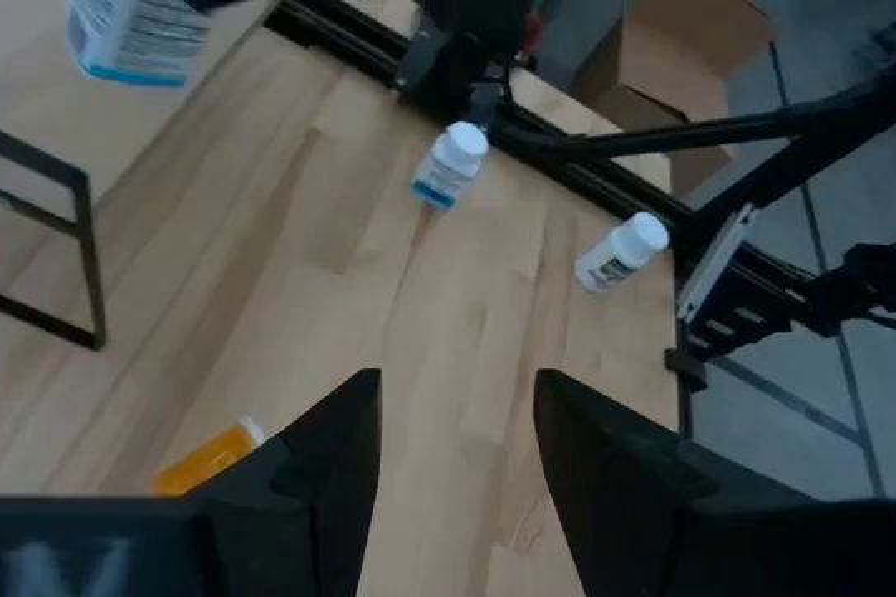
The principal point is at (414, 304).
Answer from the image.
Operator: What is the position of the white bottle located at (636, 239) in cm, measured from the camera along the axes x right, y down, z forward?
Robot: (22.4, -6.5, 53.9)
